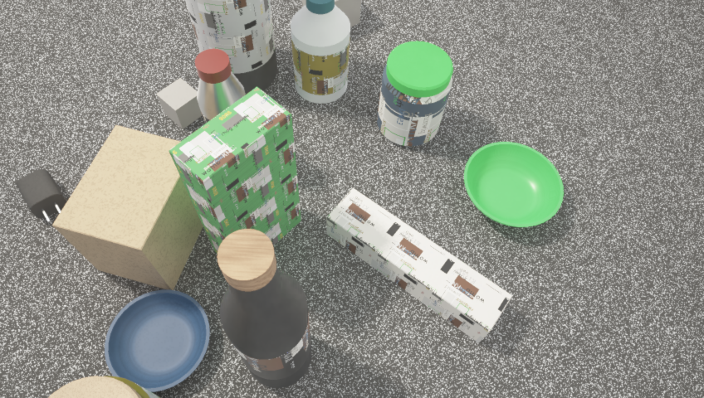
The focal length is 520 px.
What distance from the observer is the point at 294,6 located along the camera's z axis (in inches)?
27.89

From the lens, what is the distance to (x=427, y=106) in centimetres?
53.3

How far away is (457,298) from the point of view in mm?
469

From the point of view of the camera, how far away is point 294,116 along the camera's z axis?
0.614m

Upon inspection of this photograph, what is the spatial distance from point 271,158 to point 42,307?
0.907 feet

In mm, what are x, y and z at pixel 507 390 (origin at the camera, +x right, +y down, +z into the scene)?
(142, 175, 469)

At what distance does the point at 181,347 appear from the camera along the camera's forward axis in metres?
0.471

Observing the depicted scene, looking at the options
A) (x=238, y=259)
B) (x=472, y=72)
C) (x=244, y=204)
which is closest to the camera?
(x=238, y=259)

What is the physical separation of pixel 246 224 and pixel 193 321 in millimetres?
111

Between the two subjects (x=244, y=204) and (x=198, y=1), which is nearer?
(x=244, y=204)

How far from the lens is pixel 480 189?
1.867ft

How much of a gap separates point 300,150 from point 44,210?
10.66 inches

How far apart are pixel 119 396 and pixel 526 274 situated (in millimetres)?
384

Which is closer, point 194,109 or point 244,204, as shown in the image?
point 244,204

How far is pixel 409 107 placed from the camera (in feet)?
1.754

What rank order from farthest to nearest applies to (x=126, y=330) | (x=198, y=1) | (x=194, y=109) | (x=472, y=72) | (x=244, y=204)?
(x=472, y=72), (x=194, y=109), (x=198, y=1), (x=126, y=330), (x=244, y=204)

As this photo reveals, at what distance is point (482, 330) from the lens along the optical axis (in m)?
0.462

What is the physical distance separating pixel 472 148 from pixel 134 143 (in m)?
0.364

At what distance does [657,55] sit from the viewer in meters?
0.692

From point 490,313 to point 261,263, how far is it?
0.265 meters

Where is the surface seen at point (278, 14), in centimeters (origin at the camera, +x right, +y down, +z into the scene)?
(-10.0, -25.1, 69.9)

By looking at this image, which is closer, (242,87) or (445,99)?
(242,87)

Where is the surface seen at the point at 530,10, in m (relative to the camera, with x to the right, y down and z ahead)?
(0.251, -0.266, 0.725)
